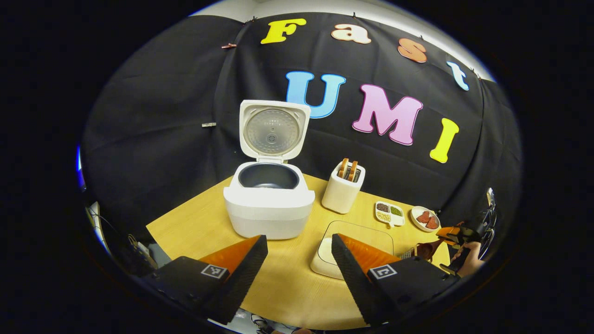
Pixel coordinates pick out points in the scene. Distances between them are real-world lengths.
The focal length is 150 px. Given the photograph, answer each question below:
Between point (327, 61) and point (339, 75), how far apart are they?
0.407ft

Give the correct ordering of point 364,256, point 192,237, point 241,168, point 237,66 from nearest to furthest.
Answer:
point 364,256 → point 192,237 → point 241,168 → point 237,66

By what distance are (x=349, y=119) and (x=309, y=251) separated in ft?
2.29

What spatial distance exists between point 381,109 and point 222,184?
2.933 ft

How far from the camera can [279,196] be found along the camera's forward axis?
332mm

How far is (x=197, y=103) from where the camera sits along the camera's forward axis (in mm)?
704

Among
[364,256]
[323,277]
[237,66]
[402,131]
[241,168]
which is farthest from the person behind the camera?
[237,66]

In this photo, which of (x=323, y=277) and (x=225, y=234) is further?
(x=225, y=234)

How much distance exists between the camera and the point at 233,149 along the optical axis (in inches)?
39.01

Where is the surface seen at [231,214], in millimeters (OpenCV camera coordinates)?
(-164, 125, 326)

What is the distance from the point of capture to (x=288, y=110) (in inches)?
18.10

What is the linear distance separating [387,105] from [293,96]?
1.673 ft

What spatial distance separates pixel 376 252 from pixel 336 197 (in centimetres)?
45.8

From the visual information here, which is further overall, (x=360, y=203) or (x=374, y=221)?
(x=360, y=203)

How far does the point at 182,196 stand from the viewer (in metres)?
0.81

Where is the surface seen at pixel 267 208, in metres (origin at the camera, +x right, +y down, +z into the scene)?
(-0.065, 0.097, 0.309)

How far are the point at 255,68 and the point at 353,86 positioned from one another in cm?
60.8

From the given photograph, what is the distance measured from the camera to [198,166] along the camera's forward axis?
2.937 ft

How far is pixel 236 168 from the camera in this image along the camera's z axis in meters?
1.05

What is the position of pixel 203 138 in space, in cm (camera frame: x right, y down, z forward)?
(-65.3, -25.2, 85.9)

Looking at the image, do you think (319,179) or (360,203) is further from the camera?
(319,179)

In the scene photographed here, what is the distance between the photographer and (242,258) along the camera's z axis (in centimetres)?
9.3

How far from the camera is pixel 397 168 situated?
0.70 meters
